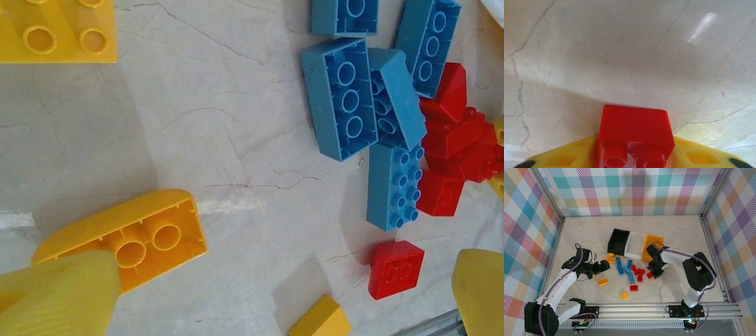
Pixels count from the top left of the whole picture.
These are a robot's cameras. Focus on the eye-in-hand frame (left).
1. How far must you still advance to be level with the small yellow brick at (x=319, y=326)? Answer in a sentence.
In the gripper's forward direction, the gap from the tips to the small yellow brick at (x=319, y=326) measures 9.4cm.
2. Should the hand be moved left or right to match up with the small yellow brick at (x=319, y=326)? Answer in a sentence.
The side of the gripper that the small yellow brick at (x=319, y=326) is on is the right.
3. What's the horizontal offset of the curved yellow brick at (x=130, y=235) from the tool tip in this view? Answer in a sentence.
The off-center distance of the curved yellow brick at (x=130, y=235) from the gripper centerline is 6.5cm to the left.
